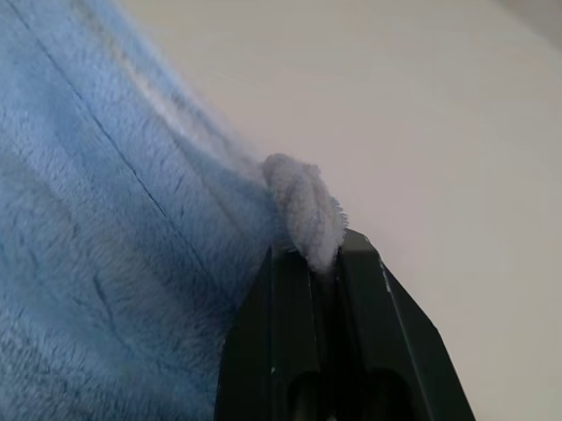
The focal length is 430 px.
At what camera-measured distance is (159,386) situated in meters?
0.075

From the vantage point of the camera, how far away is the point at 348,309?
65 millimetres

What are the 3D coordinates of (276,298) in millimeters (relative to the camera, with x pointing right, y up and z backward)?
(-1, -14, -67)

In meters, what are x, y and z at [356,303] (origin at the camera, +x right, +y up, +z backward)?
(0.012, -0.014, -0.065)

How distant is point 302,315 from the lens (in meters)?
0.065

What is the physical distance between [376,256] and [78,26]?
3.99 inches

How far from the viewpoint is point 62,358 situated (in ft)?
0.231

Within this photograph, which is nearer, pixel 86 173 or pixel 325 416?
pixel 325 416

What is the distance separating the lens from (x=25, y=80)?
0.330 feet

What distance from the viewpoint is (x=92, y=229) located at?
0.088m

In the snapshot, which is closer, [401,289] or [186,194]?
[401,289]

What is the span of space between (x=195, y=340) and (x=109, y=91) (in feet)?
0.217

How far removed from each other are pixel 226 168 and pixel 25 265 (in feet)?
0.166

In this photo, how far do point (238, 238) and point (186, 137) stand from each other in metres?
0.031

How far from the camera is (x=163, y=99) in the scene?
114 millimetres

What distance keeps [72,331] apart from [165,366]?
1.8 cm

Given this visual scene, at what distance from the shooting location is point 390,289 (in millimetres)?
69

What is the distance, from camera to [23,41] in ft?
0.349

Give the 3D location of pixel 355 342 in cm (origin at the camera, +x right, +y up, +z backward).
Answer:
(1.1, -1.9, -6.1)

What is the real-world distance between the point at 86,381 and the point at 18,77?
0.247 feet

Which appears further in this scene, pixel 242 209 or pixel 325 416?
pixel 242 209
